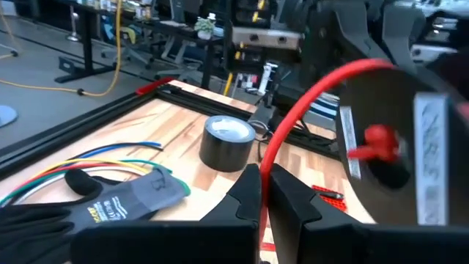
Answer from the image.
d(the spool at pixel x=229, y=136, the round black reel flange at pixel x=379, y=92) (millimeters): 353
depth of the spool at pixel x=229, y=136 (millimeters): 460
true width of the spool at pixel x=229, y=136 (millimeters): 97
